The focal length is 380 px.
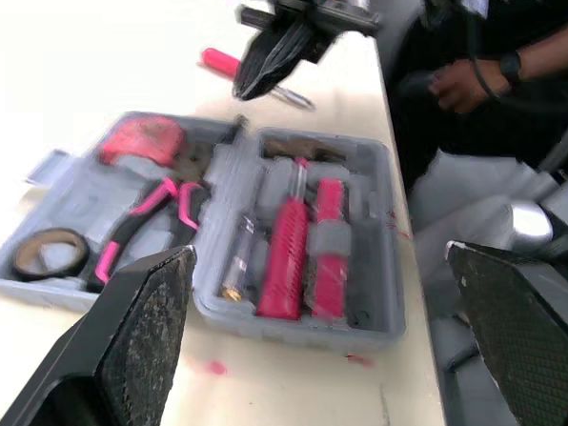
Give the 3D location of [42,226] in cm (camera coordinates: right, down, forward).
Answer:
(-15.5, 0.9, 24.0)

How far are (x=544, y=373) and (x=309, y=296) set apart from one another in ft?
0.522

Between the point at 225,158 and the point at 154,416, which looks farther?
the point at 225,158

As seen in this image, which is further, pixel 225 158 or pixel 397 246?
pixel 225 158

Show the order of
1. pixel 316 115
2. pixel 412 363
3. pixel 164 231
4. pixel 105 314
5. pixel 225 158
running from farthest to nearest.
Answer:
pixel 316 115, pixel 225 158, pixel 164 231, pixel 412 363, pixel 105 314

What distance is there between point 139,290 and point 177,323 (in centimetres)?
2.1

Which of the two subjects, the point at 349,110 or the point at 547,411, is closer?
the point at 547,411

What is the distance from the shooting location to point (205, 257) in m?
0.229

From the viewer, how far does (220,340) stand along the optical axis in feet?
0.671

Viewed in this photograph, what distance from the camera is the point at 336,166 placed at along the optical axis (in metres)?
0.310

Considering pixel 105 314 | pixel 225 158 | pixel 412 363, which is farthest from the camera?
pixel 225 158

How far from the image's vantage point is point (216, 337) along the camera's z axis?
8.11 inches

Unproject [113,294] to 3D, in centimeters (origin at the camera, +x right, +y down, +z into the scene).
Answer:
(-3.2, 1.5, 6.9)

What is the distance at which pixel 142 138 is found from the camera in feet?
1.021

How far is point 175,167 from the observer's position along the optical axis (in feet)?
0.967

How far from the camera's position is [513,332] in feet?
0.243

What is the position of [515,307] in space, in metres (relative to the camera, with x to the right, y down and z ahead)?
(0.046, 0.019, 0.074)

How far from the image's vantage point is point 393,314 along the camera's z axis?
211 millimetres

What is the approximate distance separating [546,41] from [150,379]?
96.7cm

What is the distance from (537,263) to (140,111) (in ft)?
1.106

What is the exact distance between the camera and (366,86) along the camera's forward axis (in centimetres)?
45.1

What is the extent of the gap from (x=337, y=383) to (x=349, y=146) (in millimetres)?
200
